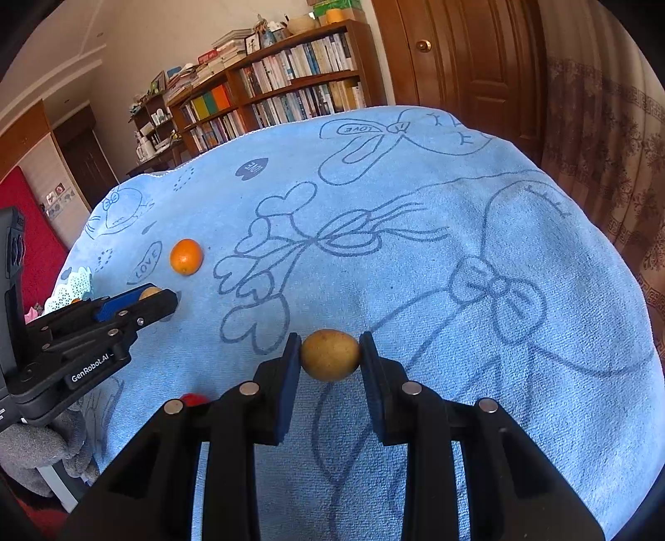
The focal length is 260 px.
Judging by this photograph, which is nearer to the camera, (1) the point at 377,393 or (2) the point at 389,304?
(1) the point at 377,393

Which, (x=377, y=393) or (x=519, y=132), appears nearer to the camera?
(x=377, y=393)

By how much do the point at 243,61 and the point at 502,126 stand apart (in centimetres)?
142.8

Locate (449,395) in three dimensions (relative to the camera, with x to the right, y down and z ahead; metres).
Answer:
(0.064, 0.064, 0.114)

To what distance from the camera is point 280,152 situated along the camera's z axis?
0.41m

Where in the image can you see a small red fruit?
[193,399]

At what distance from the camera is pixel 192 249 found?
0.783 feet

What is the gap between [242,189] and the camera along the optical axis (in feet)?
1.13

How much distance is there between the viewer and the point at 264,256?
232 millimetres

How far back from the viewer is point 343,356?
108 millimetres

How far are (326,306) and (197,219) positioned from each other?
257mm

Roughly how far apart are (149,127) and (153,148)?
0.40 m

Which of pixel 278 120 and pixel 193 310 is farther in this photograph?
pixel 278 120

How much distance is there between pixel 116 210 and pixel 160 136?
7.517ft

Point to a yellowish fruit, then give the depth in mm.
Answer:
(330, 354), 108 mm

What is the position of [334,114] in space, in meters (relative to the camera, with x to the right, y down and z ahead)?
(0.009, -0.330, 0.457)

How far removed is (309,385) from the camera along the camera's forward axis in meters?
0.14

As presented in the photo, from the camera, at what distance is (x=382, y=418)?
6.7cm

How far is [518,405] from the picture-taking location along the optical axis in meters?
0.09
